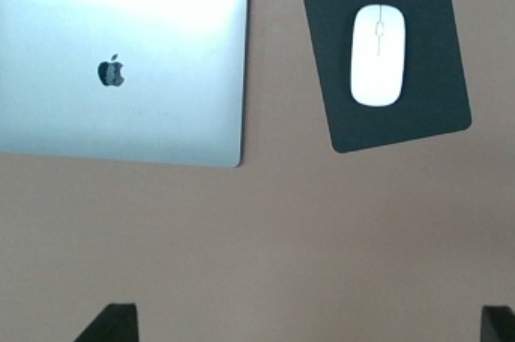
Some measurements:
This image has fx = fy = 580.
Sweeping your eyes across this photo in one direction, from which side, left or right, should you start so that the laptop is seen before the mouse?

left

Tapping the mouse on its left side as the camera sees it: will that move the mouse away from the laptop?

yes

